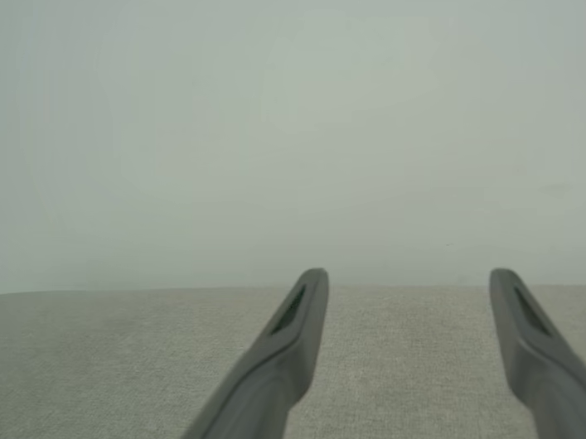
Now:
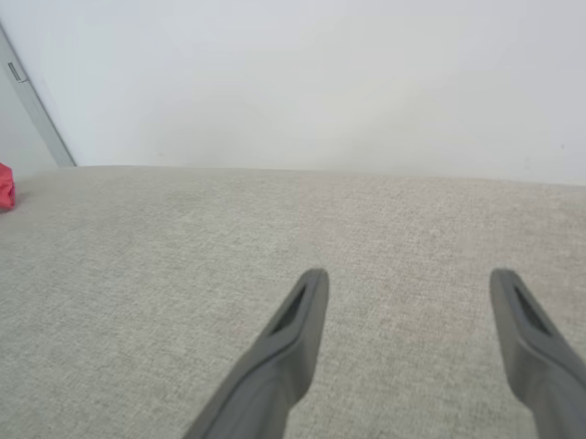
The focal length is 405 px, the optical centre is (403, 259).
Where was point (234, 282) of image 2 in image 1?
[179, 382]
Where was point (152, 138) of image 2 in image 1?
[57, 259]
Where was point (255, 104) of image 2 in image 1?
[162, 229]
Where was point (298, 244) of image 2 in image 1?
[219, 351]
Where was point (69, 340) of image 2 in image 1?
[70, 434]
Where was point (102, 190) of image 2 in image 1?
[40, 321]
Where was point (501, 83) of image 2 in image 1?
[358, 211]
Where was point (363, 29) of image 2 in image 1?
[253, 176]
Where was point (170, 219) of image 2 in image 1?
[115, 341]
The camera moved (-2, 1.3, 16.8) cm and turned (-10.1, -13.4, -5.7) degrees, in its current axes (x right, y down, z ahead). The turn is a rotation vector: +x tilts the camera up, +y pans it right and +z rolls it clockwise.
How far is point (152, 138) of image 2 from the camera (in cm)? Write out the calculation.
Match in image 1: (57, 259)
Lens distortion: too large to triangulate
Depth by eye ~ 70.8 cm
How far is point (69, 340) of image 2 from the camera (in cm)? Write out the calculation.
Match in image 1: (70, 434)
Lens distortion: too large to triangulate
Depth by eye ~ 18.9 cm
